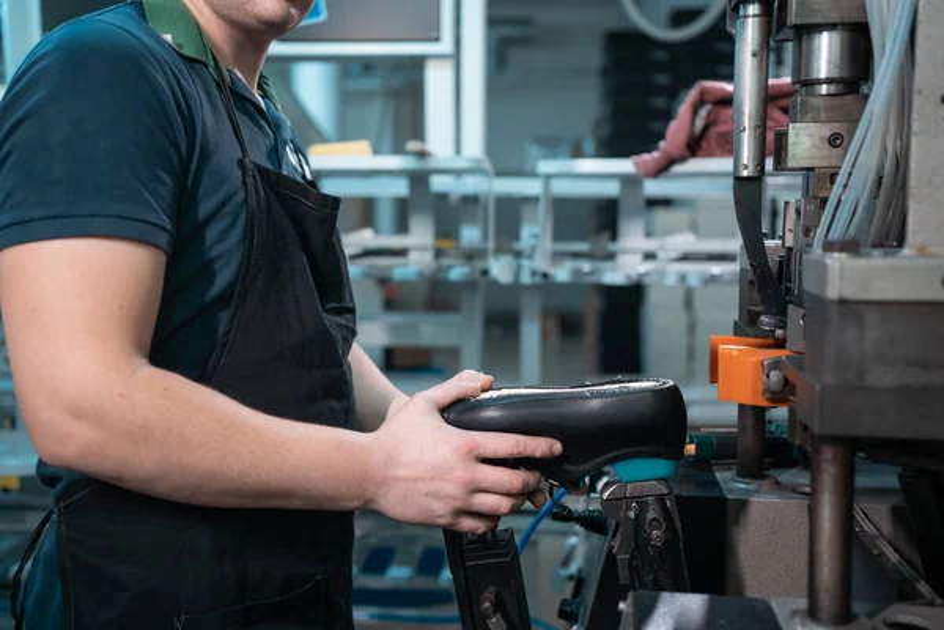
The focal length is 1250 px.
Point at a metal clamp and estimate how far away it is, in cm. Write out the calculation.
Position in the image: (645, 536)
Edge pixels: (628, 484), (664, 589)
Size in the image = sqrt((664 - 628)^2 + (589 - 484)^2) = 111 px
Real size: about 11.2 cm
Depth = focal length * real size / size in the image = 1250 * 11.2 / 111 = 126.1 cm
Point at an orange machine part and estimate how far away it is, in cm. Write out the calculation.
Position in the image: (741, 369)
Edge pixels: (729, 337), (757, 405)
Size in the image = sqrt((757 - 729)^2 + (405 - 337)^2) = 74 px
Real size: about 7.5 cm
Depth = focal length * real size / size in the image = 1250 * 7.5 / 74 = 126.7 cm
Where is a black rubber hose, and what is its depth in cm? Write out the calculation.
Position in the image: (757, 244)
Edge pixels: (741, 178), (773, 314)
Size in the image = sqrt((773 - 741)^2 + (314 - 178)^2) = 140 px
Real size: about 15.9 cm
Depth = focal length * real size / size in the image = 1250 * 15.9 / 140 = 142.0 cm
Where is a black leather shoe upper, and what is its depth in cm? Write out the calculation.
Position in the image: (584, 421)
Edge pixels: (442, 415), (685, 424)
Size in the image = sqrt((685 - 442)^2 + (424 - 415)^2) = 243 px
Real size: about 24.4 cm
Depth = focal length * real size / size in the image = 1250 * 24.4 / 243 = 125.5 cm
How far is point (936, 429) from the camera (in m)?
1.031
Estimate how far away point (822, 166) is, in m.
1.327
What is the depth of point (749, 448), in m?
1.472
